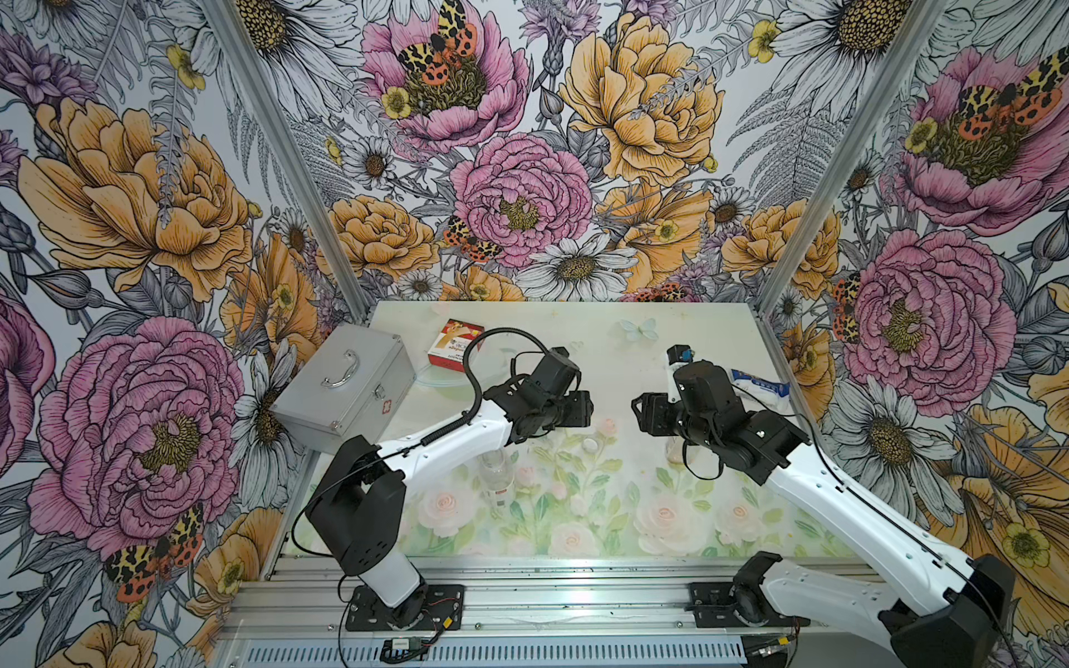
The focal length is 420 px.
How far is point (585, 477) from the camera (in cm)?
91.5
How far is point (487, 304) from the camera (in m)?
1.267
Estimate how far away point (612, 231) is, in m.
1.087
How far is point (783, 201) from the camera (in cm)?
102.4
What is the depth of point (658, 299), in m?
1.275
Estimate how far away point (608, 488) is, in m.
0.900
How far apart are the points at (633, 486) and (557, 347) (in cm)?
35.5
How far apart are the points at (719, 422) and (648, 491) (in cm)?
39.9
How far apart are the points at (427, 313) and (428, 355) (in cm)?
20.5
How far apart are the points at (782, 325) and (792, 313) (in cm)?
5.7
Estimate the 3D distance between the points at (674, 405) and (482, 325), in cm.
62.6
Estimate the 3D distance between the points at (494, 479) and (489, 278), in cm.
61.5
